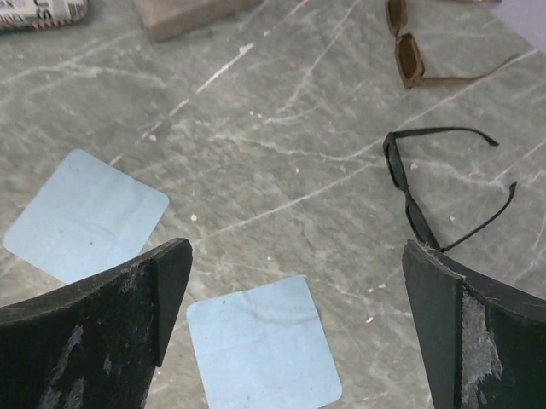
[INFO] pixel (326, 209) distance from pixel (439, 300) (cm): 32.7
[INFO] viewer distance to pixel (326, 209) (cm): 42.9
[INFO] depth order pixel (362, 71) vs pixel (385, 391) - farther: pixel (362, 71)
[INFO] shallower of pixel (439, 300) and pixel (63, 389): pixel (63, 389)
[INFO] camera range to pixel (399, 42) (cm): 45.6
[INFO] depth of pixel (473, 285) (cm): 8.9
